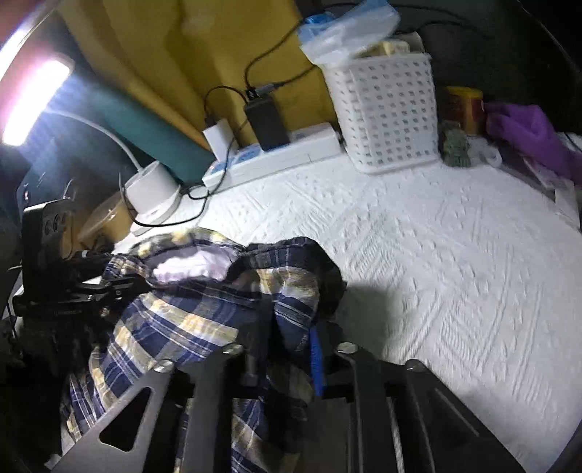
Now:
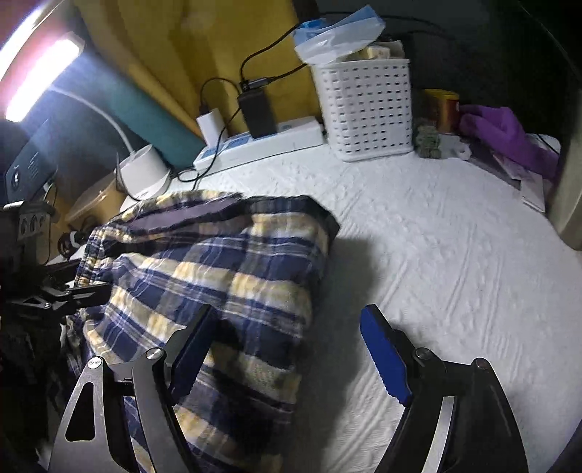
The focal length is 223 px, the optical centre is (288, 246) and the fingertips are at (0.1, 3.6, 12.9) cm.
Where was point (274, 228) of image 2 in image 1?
[278, 283]
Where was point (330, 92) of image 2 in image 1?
[344, 96]
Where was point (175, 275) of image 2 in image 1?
[182, 326]
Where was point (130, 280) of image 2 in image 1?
[137, 321]
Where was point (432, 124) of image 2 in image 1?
[458, 127]
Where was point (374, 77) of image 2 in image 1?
[393, 76]
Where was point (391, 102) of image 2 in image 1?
[413, 103]
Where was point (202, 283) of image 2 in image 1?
[209, 339]
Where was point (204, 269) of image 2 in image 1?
[215, 326]
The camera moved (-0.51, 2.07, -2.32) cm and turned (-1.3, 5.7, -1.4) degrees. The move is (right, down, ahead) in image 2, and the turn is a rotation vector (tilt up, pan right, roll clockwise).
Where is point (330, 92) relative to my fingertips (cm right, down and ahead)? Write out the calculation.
Same point in image 1: (344, 96)
Lens distortion: too large to triangulate
Depth ≈ 18.2 cm
Right of the camera ≈ 4.2 cm
Down from the camera ≈ -15.4 cm
Offset = (right, down, depth) - fingertips = (4.2, -15.4, 18.2) - (0.1, 3.6, 12.9) = (4.1, -19.0, 5.3) cm
Between the fingers? no
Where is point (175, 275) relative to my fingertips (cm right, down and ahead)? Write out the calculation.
Same point in image 1: (182, 326)
Lens distortion: too large to triangulate
Depth ≈ 13.9 cm
Right of the camera ≈ -7.8 cm
Down from the camera ≈ 2.0 cm
Offset = (right, down, depth) - fingertips = (-7.8, 2.0, 13.9) - (0.1, 3.6, 12.9) = (-7.9, -1.6, 1.0) cm
Between the fingers? no
